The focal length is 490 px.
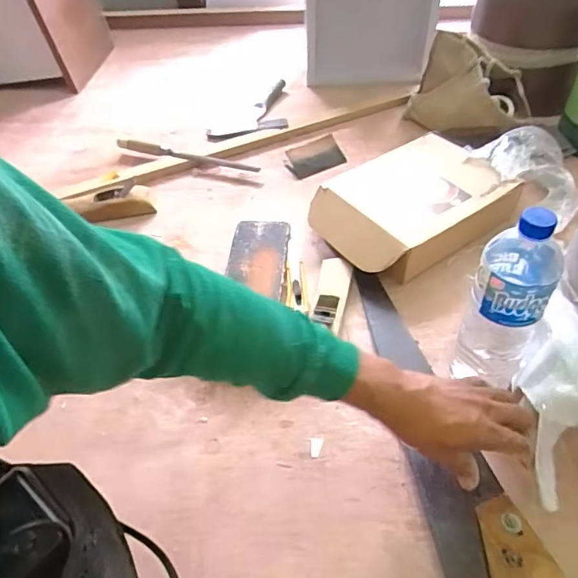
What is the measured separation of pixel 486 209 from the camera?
0.757 meters

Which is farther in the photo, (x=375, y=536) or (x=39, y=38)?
(x=39, y=38)

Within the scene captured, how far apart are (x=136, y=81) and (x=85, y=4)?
0.805 feet

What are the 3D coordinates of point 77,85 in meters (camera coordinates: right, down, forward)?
(-0.524, -0.507, 1.221)

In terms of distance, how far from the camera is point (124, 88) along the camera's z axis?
50.73 inches

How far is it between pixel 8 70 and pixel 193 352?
1.176 meters

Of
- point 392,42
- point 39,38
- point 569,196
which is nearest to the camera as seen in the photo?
point 569,196

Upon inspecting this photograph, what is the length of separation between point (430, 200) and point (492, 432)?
16.57 inches

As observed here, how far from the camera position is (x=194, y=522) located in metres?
0.532

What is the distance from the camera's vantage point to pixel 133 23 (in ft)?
4.859

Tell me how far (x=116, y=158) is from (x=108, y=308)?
32.56 inches

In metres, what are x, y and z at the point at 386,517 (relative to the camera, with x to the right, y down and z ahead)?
(0.105, 0.245, 0.527)

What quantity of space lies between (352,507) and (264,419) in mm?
146

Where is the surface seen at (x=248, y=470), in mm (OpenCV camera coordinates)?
(-47, 211, 570)

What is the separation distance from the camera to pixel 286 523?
1.741 ft

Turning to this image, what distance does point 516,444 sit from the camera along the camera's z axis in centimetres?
46.1

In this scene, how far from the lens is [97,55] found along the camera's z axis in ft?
4.245

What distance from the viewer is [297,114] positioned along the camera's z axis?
1086mm

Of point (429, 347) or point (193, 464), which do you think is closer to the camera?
point (193, 464)

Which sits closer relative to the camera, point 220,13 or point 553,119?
point 553,119

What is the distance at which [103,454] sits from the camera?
0.583 meters

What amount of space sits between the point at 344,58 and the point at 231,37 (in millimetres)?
357

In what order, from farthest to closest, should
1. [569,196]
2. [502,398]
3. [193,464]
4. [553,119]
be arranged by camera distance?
[553,119] > [569,196] > [193,464] > [502,398]
